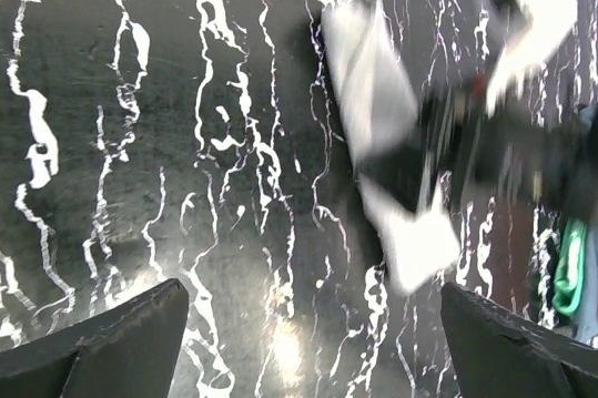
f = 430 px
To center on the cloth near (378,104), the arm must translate right.
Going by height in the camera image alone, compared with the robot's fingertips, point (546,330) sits lower.
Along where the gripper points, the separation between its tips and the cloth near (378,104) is 21.4 cm.
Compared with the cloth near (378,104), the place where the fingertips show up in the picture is lower.
